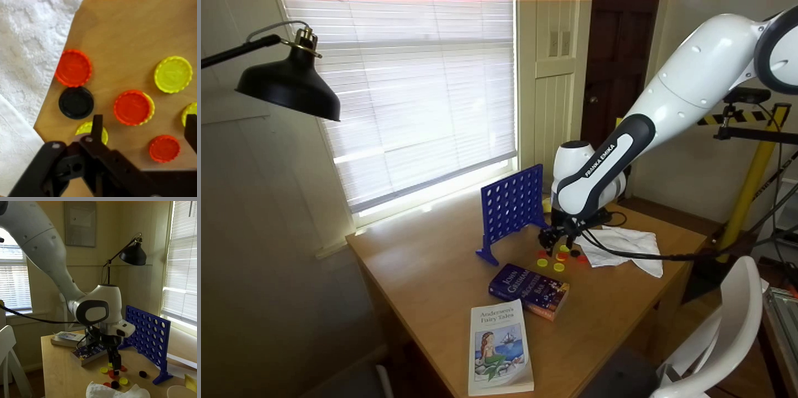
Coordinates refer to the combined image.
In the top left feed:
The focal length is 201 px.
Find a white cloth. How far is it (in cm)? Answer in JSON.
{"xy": [0, 68], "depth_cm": 16.4}
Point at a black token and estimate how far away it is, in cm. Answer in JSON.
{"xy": [76, 103], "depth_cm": 18.1}
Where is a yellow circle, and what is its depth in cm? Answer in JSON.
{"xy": [152, 111], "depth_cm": 17.9}
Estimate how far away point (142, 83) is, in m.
0.18
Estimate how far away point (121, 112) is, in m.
0.19
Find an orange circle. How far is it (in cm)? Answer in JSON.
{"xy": [132, 108], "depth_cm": 18.3}
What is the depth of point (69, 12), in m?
0.14
